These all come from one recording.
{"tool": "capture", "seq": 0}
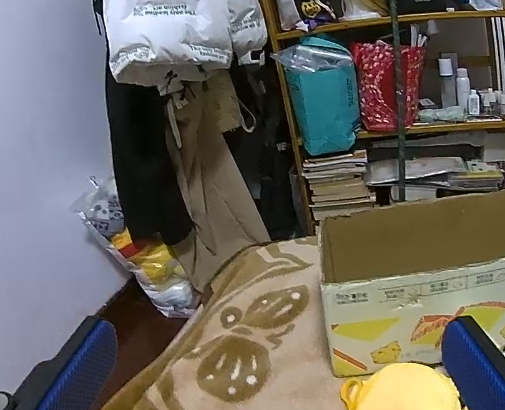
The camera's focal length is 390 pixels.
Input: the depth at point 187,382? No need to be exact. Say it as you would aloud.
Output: Forty centimetres
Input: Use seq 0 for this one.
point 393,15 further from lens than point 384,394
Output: Yes
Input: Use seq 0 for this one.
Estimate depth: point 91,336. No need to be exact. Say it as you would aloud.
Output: Nine centimetres
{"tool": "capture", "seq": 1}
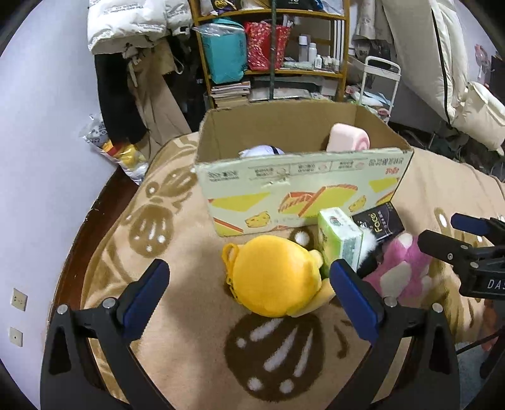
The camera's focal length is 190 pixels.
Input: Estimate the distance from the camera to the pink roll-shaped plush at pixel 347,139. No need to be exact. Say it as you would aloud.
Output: Twenty-four centimetres
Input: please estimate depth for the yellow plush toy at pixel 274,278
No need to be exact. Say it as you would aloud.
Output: Sixteen centimetres
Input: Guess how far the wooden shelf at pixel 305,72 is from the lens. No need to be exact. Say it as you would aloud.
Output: Seventy-four centimetres
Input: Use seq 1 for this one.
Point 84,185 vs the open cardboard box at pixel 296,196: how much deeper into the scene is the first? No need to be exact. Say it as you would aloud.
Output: Fifty-five centimetres
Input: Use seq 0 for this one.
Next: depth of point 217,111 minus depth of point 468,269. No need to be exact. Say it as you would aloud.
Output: Eighty-three centimetres
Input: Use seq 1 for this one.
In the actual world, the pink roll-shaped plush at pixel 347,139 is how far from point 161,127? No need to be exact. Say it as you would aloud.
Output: Ninety-three centimetres
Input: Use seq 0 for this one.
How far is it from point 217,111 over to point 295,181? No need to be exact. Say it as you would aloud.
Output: Thirty-three centimetres
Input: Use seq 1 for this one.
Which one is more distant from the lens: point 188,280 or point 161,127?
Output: Point 161,127
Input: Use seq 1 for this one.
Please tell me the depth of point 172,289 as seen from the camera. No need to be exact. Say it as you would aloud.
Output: Twenty-one centimetres
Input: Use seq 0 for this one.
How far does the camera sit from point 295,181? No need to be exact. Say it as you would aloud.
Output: One hundred twenty centimetres
